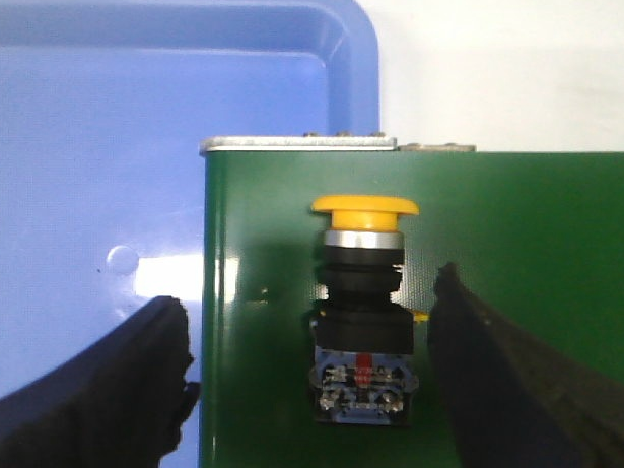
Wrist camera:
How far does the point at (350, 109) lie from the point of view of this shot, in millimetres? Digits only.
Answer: 250
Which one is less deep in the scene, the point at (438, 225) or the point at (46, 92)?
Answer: point at (438, 225)
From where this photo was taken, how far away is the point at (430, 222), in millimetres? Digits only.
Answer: 204
